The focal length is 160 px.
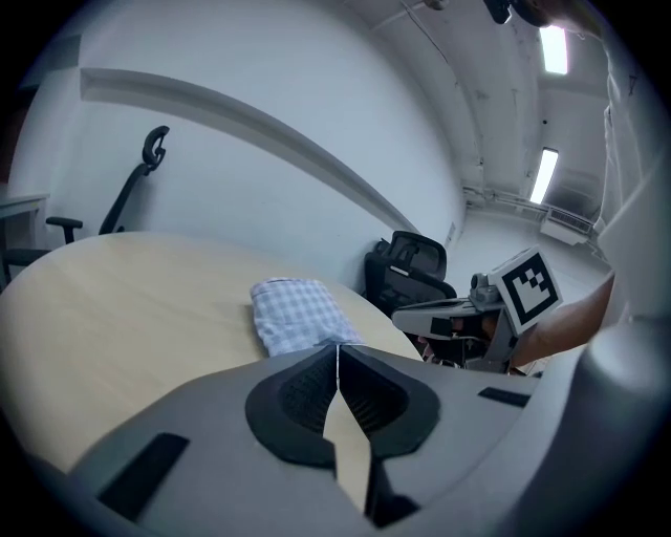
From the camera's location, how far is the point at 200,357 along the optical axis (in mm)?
148

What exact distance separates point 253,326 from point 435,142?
2.715 m

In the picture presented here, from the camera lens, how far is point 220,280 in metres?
0.341

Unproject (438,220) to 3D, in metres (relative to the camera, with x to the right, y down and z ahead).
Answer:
(1.687, -0.784, 2.301)

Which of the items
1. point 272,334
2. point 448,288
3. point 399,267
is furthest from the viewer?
point 399,267

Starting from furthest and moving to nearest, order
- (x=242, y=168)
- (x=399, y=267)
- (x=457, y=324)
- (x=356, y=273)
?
(x=356, y=273) > (x=242, y=168) > (x=399, y=267) > (x=457, y=324)

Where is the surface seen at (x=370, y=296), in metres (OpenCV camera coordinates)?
(0.207, 0.171, 0.943)

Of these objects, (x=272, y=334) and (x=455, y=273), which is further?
(x=455, y=273)

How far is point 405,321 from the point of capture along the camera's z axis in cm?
17.5

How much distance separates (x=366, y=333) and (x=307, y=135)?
1.136 meters

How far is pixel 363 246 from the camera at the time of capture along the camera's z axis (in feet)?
5.478

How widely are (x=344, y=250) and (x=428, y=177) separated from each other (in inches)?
60.01

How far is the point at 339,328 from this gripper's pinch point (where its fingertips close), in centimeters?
15.6

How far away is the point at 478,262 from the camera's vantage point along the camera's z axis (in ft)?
9.418

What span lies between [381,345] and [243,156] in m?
1.188

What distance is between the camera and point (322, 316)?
10.80 inches

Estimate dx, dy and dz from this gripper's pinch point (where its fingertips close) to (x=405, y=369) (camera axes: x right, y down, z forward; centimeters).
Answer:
(2.7, -0.2, -4.1)

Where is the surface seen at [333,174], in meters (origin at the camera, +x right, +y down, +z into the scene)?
(-0.020, -0.761, 1.180)

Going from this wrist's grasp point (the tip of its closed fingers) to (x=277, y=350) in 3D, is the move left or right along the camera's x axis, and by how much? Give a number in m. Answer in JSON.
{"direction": "left", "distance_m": 0.086}

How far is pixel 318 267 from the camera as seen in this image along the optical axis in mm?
1417

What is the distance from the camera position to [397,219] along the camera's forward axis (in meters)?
1.851

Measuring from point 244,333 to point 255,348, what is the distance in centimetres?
3.7

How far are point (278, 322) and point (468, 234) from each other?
14.745ft

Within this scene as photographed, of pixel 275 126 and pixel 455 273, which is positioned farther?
pixel 455 273

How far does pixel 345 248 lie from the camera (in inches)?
60.11

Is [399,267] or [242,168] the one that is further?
[242,168]

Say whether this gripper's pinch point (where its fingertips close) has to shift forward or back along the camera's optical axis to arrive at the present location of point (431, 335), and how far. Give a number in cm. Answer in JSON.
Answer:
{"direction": "forward", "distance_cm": 4.8}
